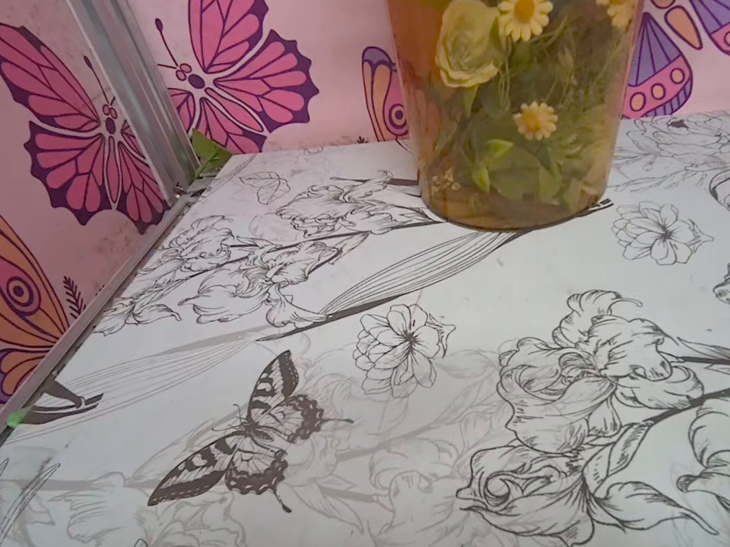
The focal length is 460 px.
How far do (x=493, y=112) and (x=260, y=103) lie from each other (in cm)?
28.5

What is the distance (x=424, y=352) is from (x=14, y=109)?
1.120 ft

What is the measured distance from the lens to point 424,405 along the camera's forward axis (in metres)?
0.217

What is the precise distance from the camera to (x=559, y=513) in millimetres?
164

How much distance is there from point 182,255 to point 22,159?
12.8 cm

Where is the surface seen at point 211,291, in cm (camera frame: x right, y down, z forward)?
(-10.0, 1.3, 32.8)

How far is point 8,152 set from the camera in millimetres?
373

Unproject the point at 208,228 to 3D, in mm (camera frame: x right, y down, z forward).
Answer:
(-120, -31, 393)

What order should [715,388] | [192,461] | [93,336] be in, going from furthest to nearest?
1. [93,336]
2. [192,461]
3. [715,388]

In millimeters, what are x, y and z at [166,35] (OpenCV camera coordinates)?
(-174, -199, 469)

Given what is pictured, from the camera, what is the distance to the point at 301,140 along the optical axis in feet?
1.610

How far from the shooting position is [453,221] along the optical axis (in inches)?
12.79

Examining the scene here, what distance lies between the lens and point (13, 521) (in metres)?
0.224

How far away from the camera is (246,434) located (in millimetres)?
230

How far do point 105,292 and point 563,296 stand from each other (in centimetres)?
36.3

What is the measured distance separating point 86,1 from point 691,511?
53.3cm

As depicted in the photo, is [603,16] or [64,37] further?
[64,37]

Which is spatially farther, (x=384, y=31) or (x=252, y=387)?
(x=384, y=31)

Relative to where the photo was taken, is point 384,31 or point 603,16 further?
point 384,31

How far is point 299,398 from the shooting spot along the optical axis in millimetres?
239

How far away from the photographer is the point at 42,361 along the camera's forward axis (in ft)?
1.149

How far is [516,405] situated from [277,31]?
0.376 metres

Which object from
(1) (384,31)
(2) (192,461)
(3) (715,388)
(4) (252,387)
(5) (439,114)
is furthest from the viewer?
(1) (384,31)
